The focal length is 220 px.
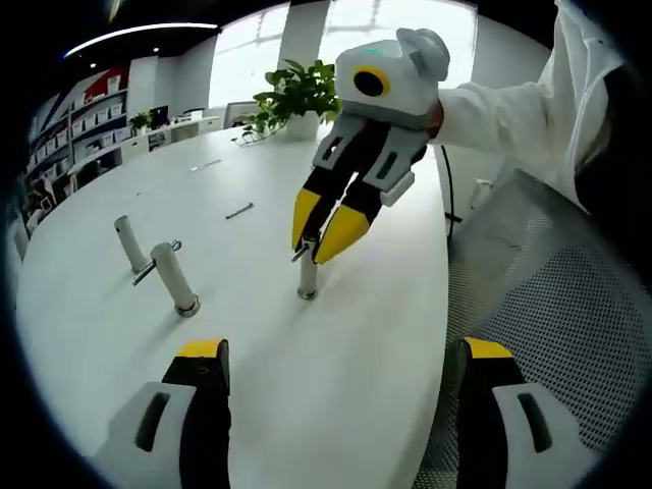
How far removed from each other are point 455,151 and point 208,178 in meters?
2.313

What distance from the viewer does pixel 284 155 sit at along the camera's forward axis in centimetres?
56.8

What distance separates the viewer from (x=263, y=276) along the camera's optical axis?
0.671 ft

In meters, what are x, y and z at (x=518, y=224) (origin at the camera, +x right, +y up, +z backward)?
(0.228, 0.031, -0.205)

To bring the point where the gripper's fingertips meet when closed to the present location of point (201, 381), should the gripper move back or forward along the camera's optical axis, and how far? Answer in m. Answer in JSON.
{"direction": "back", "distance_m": 0.058}

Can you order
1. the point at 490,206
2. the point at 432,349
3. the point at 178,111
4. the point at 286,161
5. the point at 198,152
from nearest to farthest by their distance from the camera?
the point at 432,349
the point at 490,206
the point at 286,161
the point at 198,152
the point at 178,111

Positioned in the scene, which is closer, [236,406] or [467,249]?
[236,406]

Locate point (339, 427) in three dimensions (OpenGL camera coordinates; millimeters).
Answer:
(0, -118, -106)

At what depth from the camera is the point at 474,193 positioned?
1632 mm

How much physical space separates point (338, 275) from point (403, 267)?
0.269 ft

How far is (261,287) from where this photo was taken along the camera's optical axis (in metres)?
0.193

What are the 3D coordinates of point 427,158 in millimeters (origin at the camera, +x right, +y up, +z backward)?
(441, 456, -956)

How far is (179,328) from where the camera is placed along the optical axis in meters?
0.137

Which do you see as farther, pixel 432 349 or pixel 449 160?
pixel 449 160

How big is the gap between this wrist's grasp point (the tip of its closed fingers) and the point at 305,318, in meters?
0.068

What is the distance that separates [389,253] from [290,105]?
0.729 meters

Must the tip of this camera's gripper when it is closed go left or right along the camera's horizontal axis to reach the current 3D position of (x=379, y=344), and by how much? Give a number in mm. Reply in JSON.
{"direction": "right", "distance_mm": 29}

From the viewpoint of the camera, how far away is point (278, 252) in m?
0.237

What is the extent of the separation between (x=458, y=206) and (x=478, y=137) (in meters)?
2.344

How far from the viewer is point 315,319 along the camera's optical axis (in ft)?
0.578

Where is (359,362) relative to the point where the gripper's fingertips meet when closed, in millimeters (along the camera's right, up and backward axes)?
(11, -28, -34)

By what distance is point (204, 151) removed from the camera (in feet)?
1.912

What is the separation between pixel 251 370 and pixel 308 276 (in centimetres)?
9.0

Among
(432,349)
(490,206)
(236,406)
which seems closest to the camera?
(236,406)

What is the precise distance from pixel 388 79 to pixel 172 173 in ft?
1.824

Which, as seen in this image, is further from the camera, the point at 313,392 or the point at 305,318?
the point at 305,318

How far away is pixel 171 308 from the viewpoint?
150 millimetres
